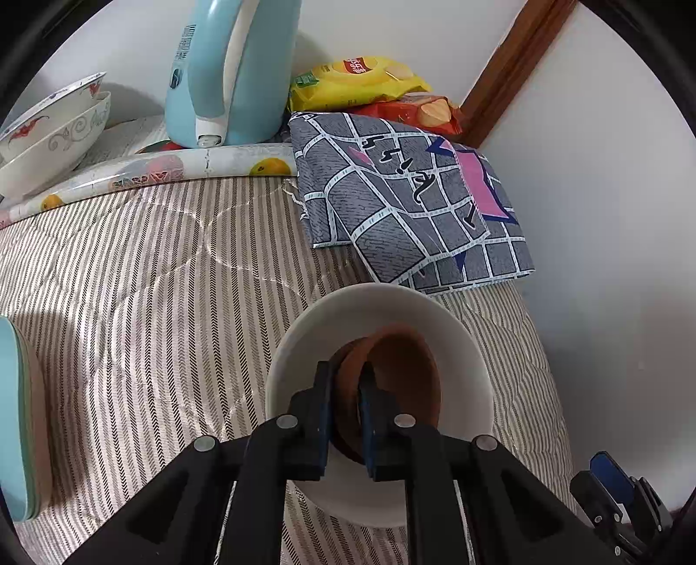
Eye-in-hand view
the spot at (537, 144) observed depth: 0.308 metres
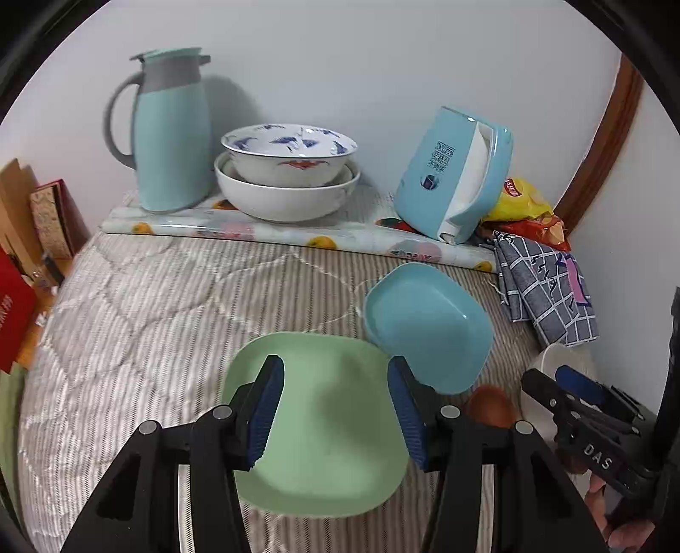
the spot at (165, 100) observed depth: 0.194 metres
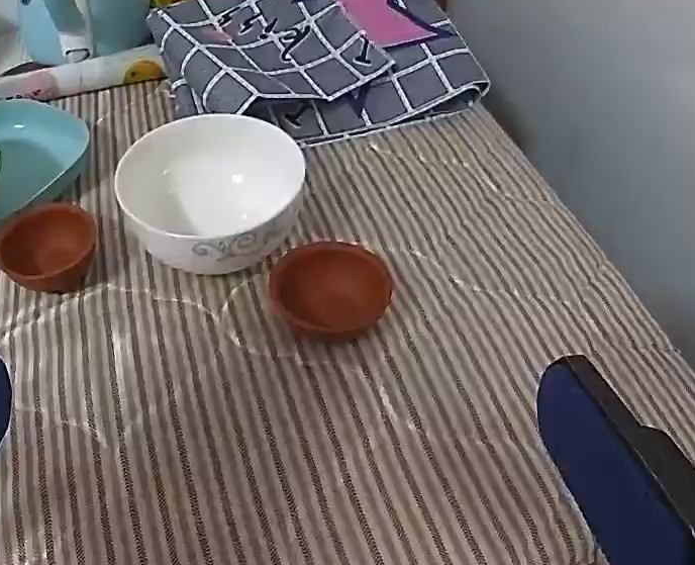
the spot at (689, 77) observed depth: 0.424 metres
